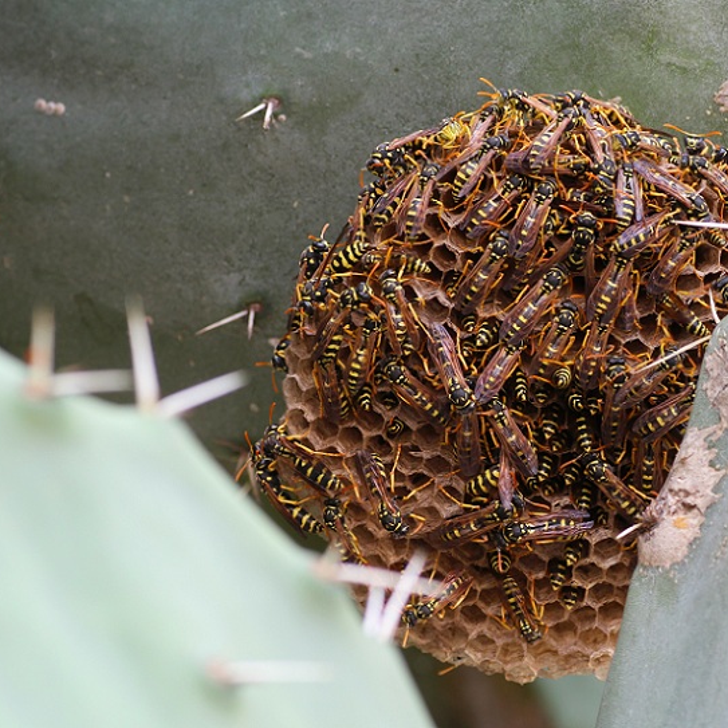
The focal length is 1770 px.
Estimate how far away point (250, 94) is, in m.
0.34
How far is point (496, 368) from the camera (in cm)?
30.2
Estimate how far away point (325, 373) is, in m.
0.31
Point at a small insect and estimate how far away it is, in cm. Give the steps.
Location: (382, 494)
Edge pixels: (362, 451), (401, 536)
Apparent size = sqrt((401 - 362)^2 + (536 - 451)^2) = 94 px
Real size: about 1.6 cm
Distance = focal length * real size / apparent size = 1770 * 1.6 / 94 = 30.1 cm
